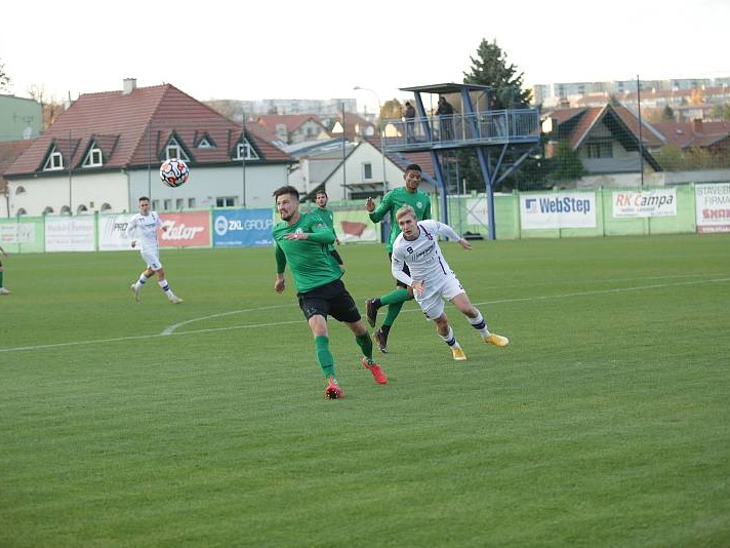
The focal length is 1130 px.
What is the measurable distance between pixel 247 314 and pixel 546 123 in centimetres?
5716

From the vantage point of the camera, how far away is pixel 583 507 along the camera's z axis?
6.13m

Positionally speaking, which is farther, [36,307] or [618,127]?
[618,127]

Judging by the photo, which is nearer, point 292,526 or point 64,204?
point 292,526

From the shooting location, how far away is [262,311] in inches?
798

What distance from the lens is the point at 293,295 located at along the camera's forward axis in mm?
24340

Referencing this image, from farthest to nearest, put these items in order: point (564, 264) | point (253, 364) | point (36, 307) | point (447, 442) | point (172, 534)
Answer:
point (564, 264) > point (36, 307) > point (253, 364) > point (447, 442) > point (172, 534)

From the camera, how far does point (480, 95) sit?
56996 millimetres

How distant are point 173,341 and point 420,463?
9204mm

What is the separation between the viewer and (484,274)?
27.8 m

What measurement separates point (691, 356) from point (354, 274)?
18.4m

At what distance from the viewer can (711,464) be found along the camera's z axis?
6.92 m

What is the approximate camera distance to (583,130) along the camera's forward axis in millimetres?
76158

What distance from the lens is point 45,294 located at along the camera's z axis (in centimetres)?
2744

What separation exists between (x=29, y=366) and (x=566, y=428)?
25.1ft

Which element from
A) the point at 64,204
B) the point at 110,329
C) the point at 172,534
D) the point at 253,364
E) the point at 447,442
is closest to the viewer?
the point at 172,534

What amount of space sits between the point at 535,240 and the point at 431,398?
39.0 metres

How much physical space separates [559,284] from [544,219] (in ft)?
93.6

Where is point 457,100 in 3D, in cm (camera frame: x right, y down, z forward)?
(479, -897, 5858)

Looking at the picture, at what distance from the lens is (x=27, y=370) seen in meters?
13.2

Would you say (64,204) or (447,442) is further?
(64,204)

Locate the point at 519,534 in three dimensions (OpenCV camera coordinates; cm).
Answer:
(78, 131, 573)

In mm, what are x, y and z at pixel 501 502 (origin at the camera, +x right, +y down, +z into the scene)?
(761, 1268, 6309)
